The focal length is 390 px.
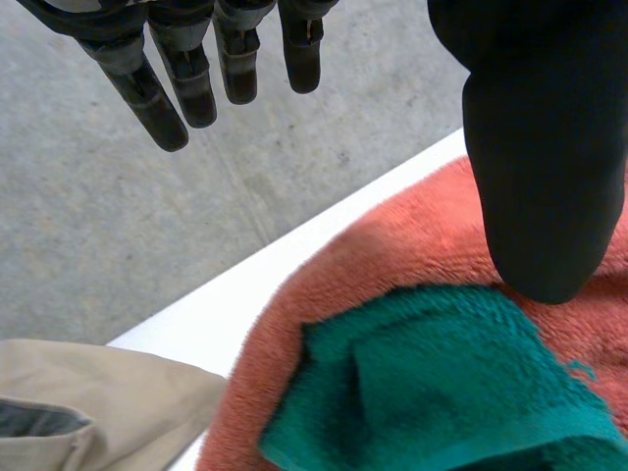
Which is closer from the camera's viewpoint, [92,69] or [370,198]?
[92,69]

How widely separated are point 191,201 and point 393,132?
17.19 inches

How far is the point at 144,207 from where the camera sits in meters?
0.599

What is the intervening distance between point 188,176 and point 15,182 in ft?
0.754

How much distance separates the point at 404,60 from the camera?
2.606 ft

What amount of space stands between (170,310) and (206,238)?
130mm

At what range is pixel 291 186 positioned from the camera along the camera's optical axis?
28.05 inches

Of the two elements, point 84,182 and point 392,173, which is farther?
point 392,173

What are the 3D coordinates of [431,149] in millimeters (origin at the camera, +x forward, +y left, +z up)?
(841, -254, 195)

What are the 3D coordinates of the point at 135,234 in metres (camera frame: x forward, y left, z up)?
(0.599, 0.279, 0.007)

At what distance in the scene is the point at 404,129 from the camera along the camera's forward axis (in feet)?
2.681

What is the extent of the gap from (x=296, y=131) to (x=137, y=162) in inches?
10.86

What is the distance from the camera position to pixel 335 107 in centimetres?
73.2

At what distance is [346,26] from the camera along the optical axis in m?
0.721

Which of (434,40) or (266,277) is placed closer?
(266,277)

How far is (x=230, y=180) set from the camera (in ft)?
2.156

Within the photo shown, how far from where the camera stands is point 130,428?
0.275m
